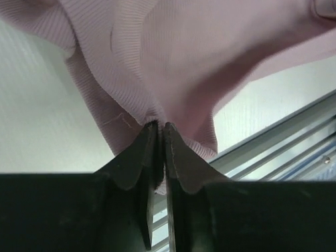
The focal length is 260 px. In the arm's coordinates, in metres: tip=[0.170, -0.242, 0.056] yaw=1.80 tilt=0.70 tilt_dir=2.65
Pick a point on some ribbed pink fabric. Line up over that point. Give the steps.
Ribbed pink fabric: pixel (208, 21)
Going straight down, the gripper lands at: (129, 102)
Offset right in the image ≈ 0.057 m
Offset up in the image ≈ 0.055 m
Image right, in the arm's axes = (cos(yaw), sin(yaw)) = (cos(1.80), sin(1.80)) = (-0.227, 0.974)
Image up, in the arm's axes = (-sin(yaw), cos(yaw)) = (-0.974, -0.227)
Move = offset right · image right + offset up · image up = 0.057 · (-0.227, 0.974) + 0.055 · (-0.974, -0.227) = (-0.067, 0.043) m
Goal = tip + move = (0.170, -0.242) + (-0.067, 0.043) = (0.103, -0.199) m
Distance to move = √((-0.067)² + 0.043²) = 0.080 m
Lined up already (within 0.02 m)? 0.080 ≥ 0.02, so no
